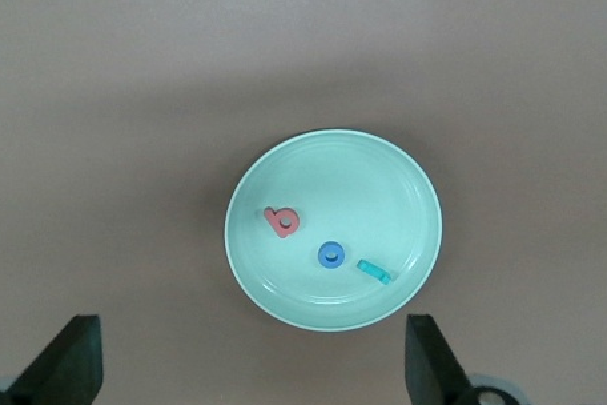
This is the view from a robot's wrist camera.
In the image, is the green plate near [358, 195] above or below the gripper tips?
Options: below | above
above

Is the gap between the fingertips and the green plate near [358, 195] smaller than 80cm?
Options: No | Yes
Yes

